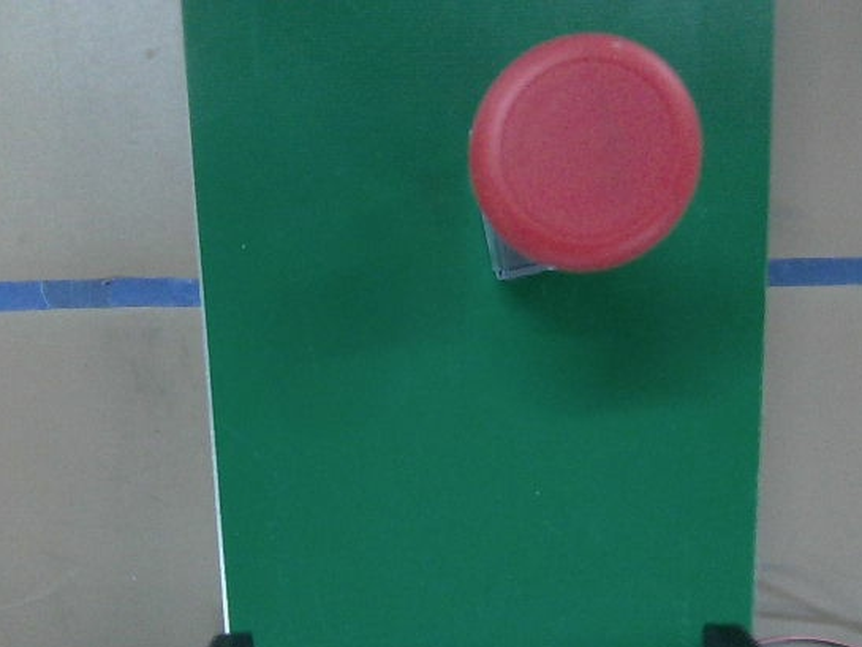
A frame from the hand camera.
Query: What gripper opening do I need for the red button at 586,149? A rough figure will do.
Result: 0.04m
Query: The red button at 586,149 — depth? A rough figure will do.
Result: 0.13m
